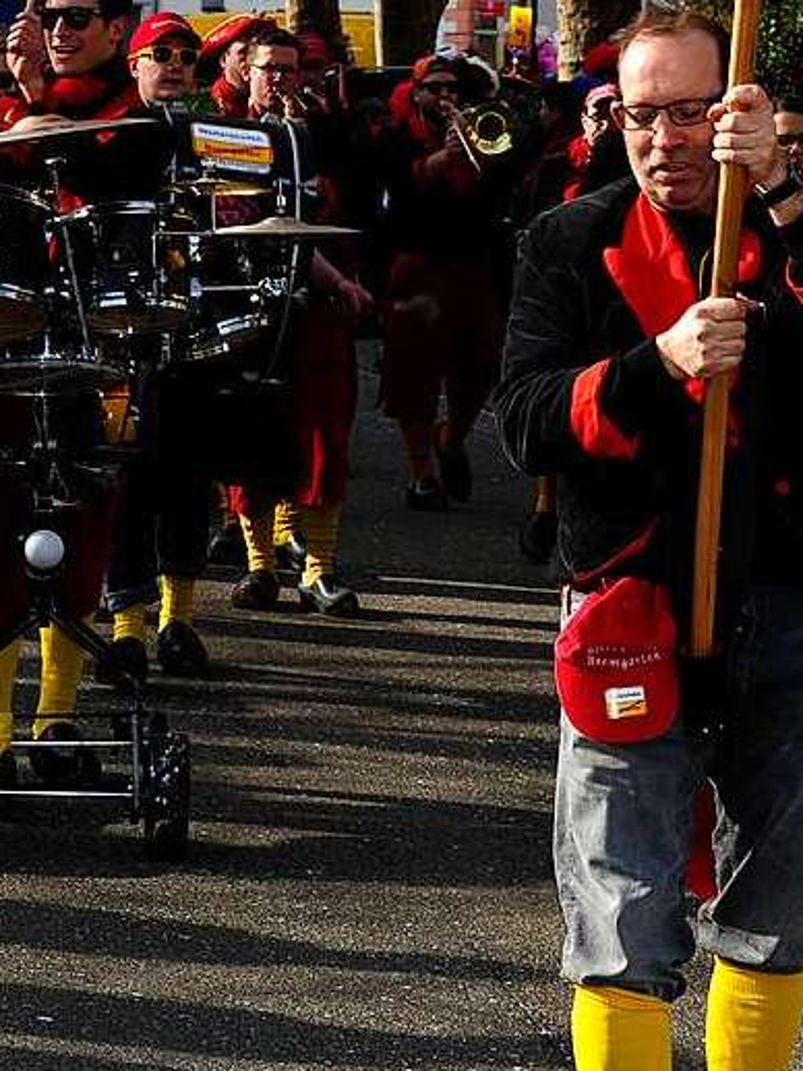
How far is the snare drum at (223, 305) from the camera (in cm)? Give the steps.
Opposite edges: (230, 238), (210, 362)
True size ≈ 33.3 cm
Apparent size = √((230 - 210)² + (362 - 238)²) = 126 px
Focal length ≈ 5540 px
Distance from the camera = focal length · true size / apparent size = 5540 · 33.3 / 126 = 1464.1 cm
